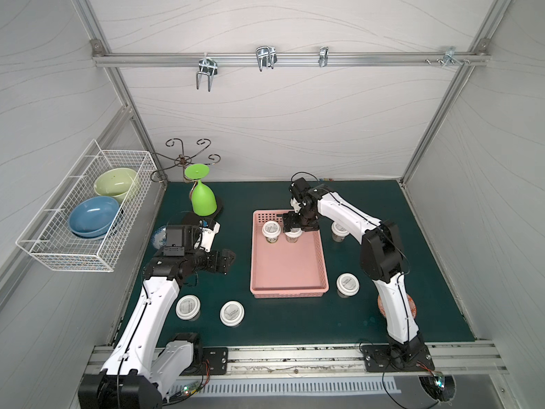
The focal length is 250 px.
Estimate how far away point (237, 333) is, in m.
0.81
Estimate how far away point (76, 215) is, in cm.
63.8
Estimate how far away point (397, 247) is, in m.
0.60
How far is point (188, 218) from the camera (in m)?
1.07
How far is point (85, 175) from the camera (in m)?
0.70
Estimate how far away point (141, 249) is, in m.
1.05
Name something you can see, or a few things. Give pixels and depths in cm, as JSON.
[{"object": "dark cup holder stand", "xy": [182, 160], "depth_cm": 85.1}, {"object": "white vent strip", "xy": [249, 386], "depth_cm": 71.3}, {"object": "green plastic goblet", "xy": [203, 201], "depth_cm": 85.4}, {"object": "cable bundle left base", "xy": [194, 386], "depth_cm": 70.0}]
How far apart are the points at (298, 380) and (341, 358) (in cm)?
14.7
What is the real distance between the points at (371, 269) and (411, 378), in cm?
41.0
